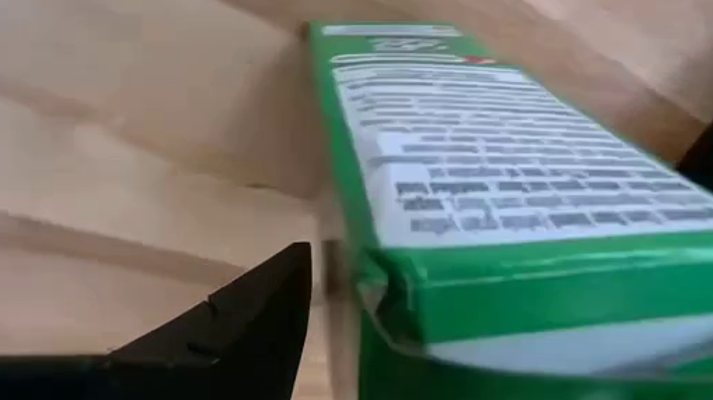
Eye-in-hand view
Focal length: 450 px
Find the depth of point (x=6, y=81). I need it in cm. 12.9
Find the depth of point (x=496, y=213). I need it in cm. 4.9
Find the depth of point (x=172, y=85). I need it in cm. 13.9
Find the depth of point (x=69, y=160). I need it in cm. 14.4
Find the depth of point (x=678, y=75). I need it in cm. 17.7
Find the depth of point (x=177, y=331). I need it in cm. 6.6
